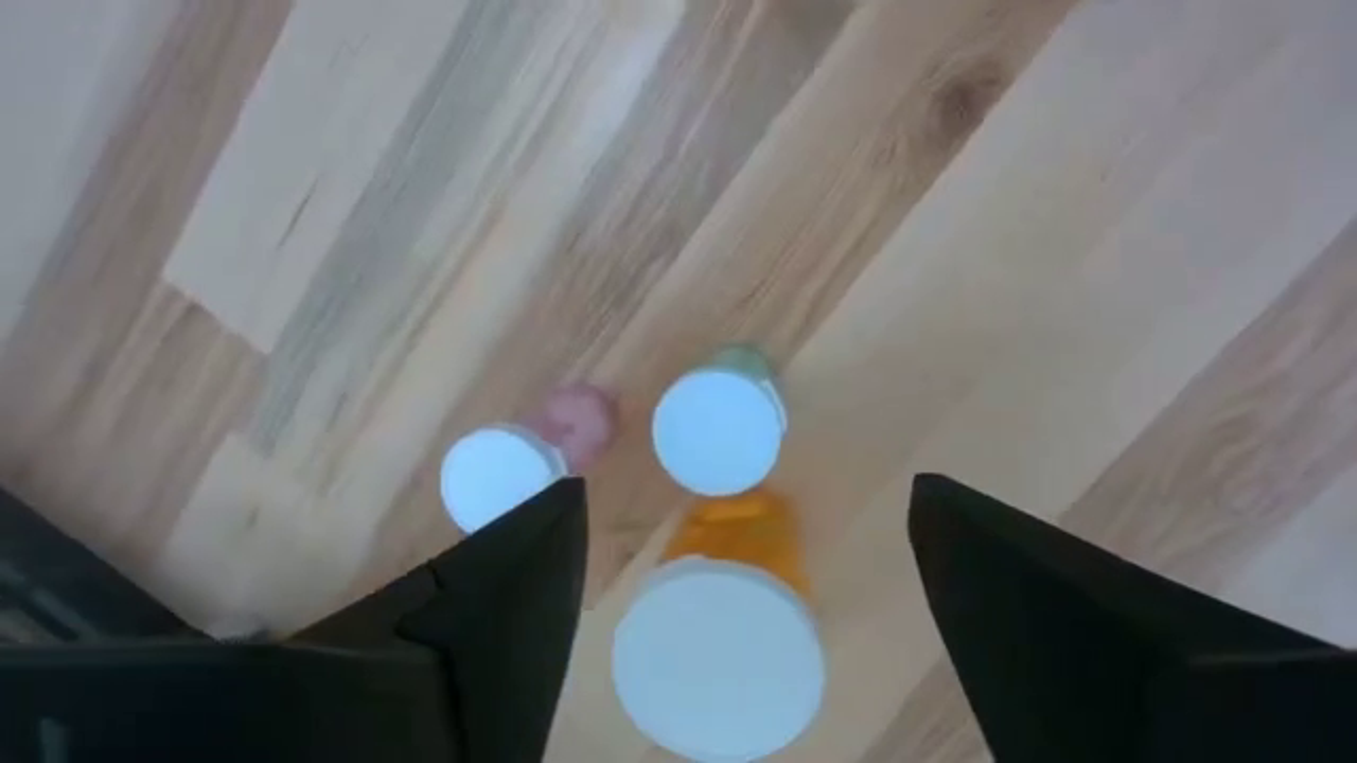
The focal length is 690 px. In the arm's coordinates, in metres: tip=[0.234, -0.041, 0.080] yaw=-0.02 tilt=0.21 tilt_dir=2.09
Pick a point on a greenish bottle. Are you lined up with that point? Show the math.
Greenish bottle: at (719, 427)
Going straight down, the gripper lands at: (752, 458)
Gap right in the image ≈ -0.007 m
Gap up in the image ≈ 0.006 m
Image right, in the arm's axes = (cos(yaw), sin(yaw)) = (cos(-0.02), sin(-0.02)) = (1.000, -0.020)
Image up, in the arm's axes = (-sin(yaw), cos(yaw)) = (0.020, 1.000)
Move = gap right × image right + gap up × image up = -0.007 × (1.000, -0.020) + 0.006 × (0.020, 1.000) = (-0.007, 0.006) m
Target = tip + move = (0.234, -0.041) + (-0.007, 0.006) = (0.227, -0.035) m
Distance to move = √((-0.007)² + 0.006²) = 0.009 m
Lined up (within 0.02 m)? 0.009 < 0.02, so yes
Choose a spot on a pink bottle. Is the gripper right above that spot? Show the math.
Pink bottle: at (512, 471)
Going straight down, the gripper lands at: (752, 458)
Gap right in the image ≈ -0.051 m
Gap up in the image ≈ -0.005 m
Image right, in the arm's axes = (cos(yaw), sin(yaw)) = (cos(-0.02), sin(-0.02)) = (1.000, -0.020)
Image up, in the arm's axes = (-sin(yaw), cos(yaw)) = (0.020, 1.000)
Move = gap right × image right + gap up × image up = -0.051 × (1.000, -0.020) + (-0.005) × (0.020, 1.000) = (-0.051, -0.004) m
Target = tip + move = (0.234, -0.041) + (-0.051, -0.004) = (0.183, -0.045) m
Distance to move = √((-0.051)² + (-0.004)²) = 0.051 m
Lined up (within 0.02 m)? 0.051 ≥ 0.02, so no
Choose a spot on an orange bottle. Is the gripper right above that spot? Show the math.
Orange bottle: at (721, 639)
Going straight down, the gripper lands at: (752, 458)
Gap right in the image ≈ -0.006 m
Gap up in the image ≈ -0.039 m
Image right, in the arm's axes = (cos(yaw), sin(yaw)) = (cos(-0.02), sin(-0.02)) = (1.000, -0.020)
Image up, in the arm's axes = (-sin(yaw), cos(yaw)) = (0.020, 1.000)
Move = gap right × image right + gap up × image up = -0.006 × (1.000, -0.020) + (-0.039) × (0.020, 1.000) = (-0.007, -0.039) m
Target = tip + move = (0.234, -0.041) + (-0.007, -0.039) = (0.227, -0.080) m
Distance to move = √((-0.007)² + (-0.039)²) = 0.040 m
Lined up (within 0.02 m)? 0.040 ≥ 0.02, so no
